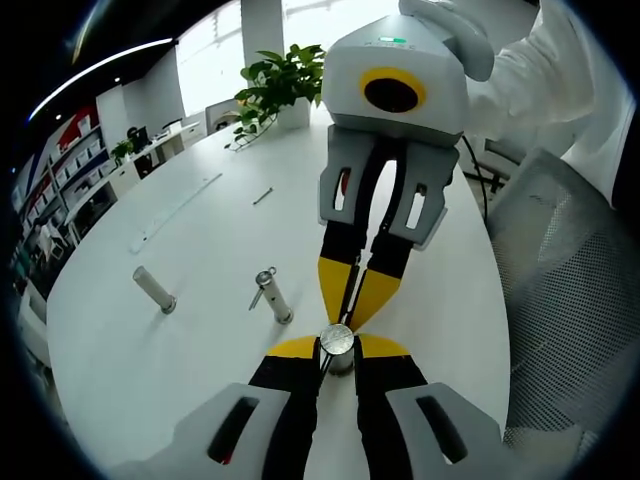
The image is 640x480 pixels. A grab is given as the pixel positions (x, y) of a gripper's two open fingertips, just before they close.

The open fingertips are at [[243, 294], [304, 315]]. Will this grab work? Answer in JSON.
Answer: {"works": true}

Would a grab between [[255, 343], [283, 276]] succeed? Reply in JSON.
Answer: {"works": true}

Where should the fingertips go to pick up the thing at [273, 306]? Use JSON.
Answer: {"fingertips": [[253, 294], [295, 306]]}

